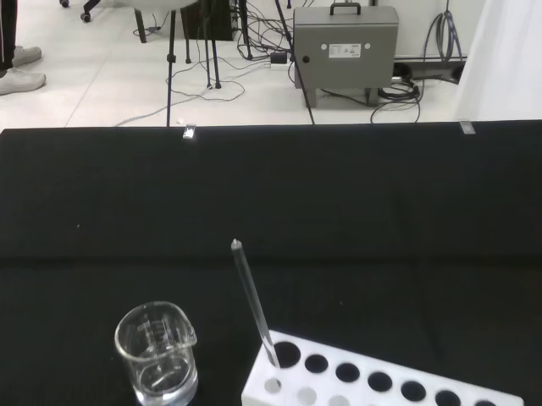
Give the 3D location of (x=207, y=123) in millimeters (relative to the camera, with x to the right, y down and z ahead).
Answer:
(-304, -375, 2391)

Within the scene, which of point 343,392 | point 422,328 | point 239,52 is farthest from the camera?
point 239,52

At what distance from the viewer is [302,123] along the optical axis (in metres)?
2.371

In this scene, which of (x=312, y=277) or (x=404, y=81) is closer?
(x=312, y=277)

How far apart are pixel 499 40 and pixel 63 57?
2341mm

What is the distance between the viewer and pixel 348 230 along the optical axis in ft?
2.396

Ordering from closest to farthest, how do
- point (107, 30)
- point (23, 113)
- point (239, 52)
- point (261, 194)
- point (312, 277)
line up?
1. point (312, 277)
2. point (261, 194)
3. point (23, 113)
4. point (239, 52)
5. point (107, 30)

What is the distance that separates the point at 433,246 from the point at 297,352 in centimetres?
30.4

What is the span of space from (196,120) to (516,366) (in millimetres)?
2026

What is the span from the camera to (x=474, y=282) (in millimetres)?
652

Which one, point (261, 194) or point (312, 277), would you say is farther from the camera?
point (261, 194)

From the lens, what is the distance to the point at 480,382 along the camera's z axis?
54.6cm

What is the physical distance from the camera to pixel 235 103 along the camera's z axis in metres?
2.522

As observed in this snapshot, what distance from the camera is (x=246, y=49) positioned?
9.854 ft

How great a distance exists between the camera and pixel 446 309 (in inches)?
24.46

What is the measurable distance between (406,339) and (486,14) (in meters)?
1.341

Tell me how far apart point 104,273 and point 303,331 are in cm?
27.3

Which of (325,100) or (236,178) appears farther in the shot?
(325,100)

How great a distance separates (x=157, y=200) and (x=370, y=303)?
36.1 cm

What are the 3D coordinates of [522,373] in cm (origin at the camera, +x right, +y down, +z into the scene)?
(26.3, 18.0, 55.4)

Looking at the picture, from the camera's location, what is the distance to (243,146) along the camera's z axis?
2.957 ft

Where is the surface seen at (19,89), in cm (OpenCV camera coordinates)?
(-125.2, -56.8, 257.8)

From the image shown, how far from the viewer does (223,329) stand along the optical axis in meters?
0.606
